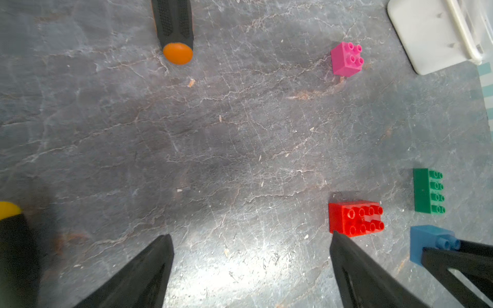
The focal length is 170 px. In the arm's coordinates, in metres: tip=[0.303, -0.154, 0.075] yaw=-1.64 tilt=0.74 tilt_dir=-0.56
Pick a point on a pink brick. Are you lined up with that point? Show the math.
Pink brick: pixel (345, 60)
Going straight down, the gripper lands at: (220, 222)
Offset right in the picture ≈ 0.148 m
Offset up in the picture ≈ 0.175 m
Picture right, in the arm's axes = (cos(yaw), sin(yaw)) = (cos(-1.64), sin(-1.64)) = (-0.069, -0.998)
Picture up, in the arm's axes = (-sin(yaw), cos(yaw)) = (0.998, -0.069)
Move = offset right × picture right + offset up × picture up = 0.148 × (-0.069, -0.998) + 0.175 × (0.998, -0.069) = (0.164, -0.160) m
Target = tip + move = (0.303, -0.154) + (0.164, -0.160) = (0.467, -0.314) m
Length of the move = √(0.164² + (-0.160)²) = 0.229 m
Lined up (within 0.02 m)? 0.229 ≥ 0.02, so no
